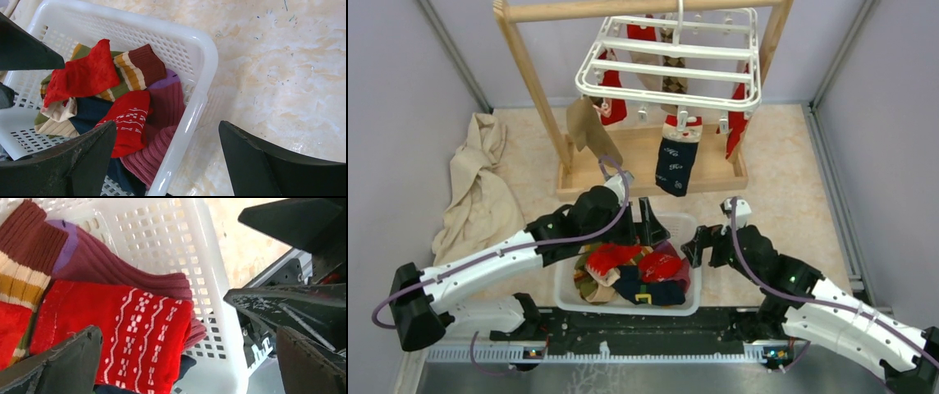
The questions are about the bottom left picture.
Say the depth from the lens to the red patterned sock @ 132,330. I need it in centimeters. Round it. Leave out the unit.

23

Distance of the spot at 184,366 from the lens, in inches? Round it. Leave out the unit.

11

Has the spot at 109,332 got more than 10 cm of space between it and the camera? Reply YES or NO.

YES

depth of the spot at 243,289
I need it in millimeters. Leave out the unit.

197

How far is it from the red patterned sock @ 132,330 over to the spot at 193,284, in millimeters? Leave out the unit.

77

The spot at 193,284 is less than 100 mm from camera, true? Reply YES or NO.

NO

